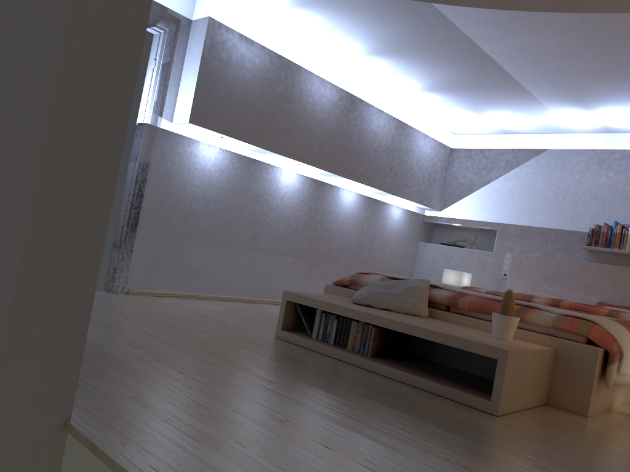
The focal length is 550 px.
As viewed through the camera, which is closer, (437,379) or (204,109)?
(437,379)

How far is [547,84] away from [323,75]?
6.53 ft

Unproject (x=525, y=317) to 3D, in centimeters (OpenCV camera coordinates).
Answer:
(123, 48, 318)

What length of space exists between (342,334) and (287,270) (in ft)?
7.37

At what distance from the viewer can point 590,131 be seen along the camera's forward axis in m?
5.82

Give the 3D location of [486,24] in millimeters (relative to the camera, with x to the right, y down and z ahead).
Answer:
(1211, -1494, 3856)

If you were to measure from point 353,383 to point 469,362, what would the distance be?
906mm

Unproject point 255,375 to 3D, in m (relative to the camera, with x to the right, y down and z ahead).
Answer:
(-0.27, 0.62, 2.43)

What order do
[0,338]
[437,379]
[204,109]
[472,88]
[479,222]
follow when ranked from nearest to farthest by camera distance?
[0,338], [437,379], [204,109], [472,88], [479,222]

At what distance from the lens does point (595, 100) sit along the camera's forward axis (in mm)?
4916

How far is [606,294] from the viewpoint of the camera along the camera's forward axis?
5483 mm

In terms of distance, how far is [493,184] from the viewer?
657 centimetres

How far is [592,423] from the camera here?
8.84 feet

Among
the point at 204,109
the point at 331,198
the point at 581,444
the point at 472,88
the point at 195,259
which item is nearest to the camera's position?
the point at 581,444

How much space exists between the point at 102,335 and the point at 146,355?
14.8 inches

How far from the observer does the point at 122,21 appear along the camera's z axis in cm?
151

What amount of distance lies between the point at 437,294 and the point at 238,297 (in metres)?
2.06

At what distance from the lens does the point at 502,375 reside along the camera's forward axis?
8.17ft

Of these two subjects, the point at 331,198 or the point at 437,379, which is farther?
the point at 331,198

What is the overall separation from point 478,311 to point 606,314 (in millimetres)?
1840

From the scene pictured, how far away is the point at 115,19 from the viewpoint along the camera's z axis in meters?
1.50

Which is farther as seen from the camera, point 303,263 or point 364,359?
point 303,263

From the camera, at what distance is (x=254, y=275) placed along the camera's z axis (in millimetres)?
5101
